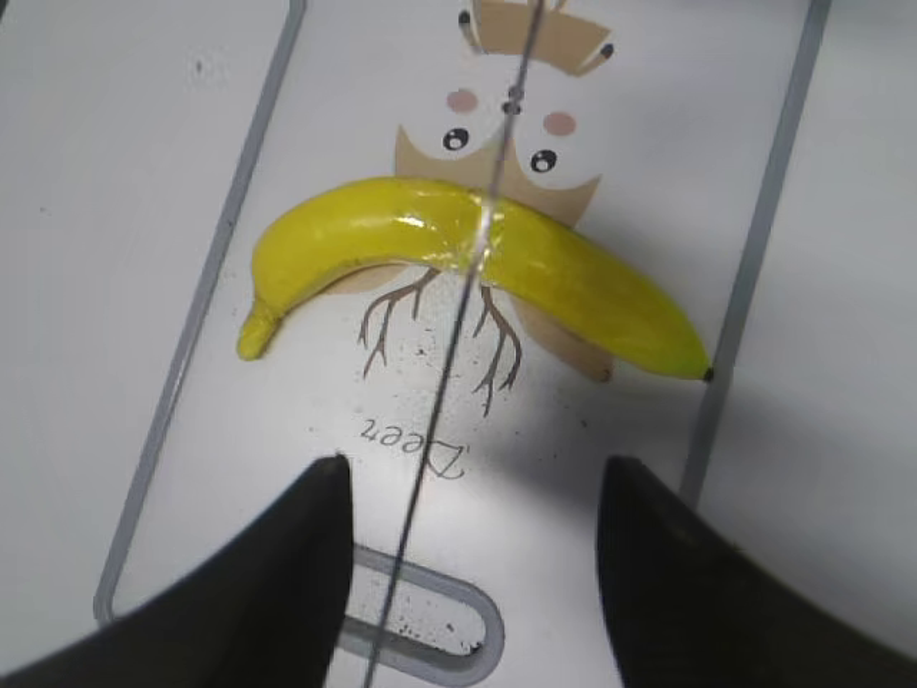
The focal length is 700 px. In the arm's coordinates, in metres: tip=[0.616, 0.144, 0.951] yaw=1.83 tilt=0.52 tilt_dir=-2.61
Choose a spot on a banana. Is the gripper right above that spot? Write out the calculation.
Banana: at (383, 221)
Going straight down, the gripper lands at: (529, 460)
Error right in the picture ≈ -0.052 m
Error up in the picture ≈ 0.088 m
Picture right, in the arm's axes = (cos(yaw), sin(yaw)) = (cos(1.83), sin(1.83)) = (-0.256, 0.967)
Picture up, in the arm's axes = (-sin(yaw), cos(yaw)) = (-0.967, -0.256)
Move = error right × picture right + error up × picture up = -0.052 × (-0.256, 0.967) + 0.088 × (-0.967, -0.256) = (-0.072, -0.073) m
Goal = tip + move = (0.616, 0.144) + (-0.072, -0.073) = (0.544, 0.071) m
Length of the move = √((-0.072)² + (-0.073)²) = 0.103 m
Lined up (within 0.02 m)? 0.103 ≥ 0.02, so no
